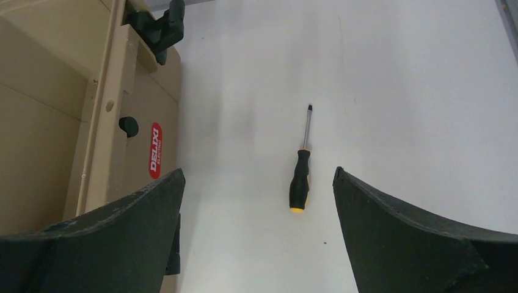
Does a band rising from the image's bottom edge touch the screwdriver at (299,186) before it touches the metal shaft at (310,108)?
yes

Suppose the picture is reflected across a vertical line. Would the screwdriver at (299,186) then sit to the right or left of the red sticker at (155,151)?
left

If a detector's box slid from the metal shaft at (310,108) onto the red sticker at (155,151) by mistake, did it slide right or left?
left

